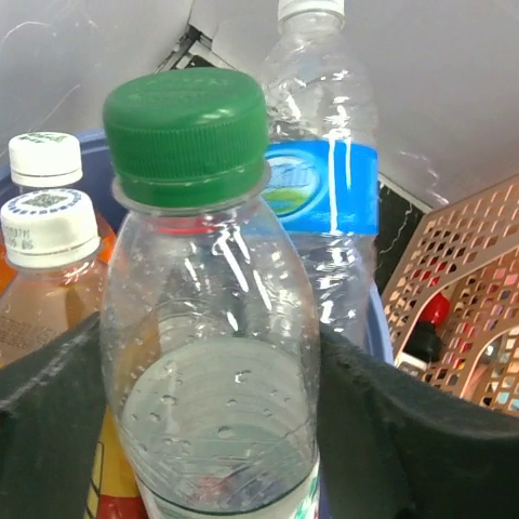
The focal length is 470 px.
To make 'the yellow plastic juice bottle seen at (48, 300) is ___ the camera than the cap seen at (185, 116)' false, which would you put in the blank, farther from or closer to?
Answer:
closer to
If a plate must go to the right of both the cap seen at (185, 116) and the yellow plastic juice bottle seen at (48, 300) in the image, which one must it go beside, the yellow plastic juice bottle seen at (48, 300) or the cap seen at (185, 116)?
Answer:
the cap
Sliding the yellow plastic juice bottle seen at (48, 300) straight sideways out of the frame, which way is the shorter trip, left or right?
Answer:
left
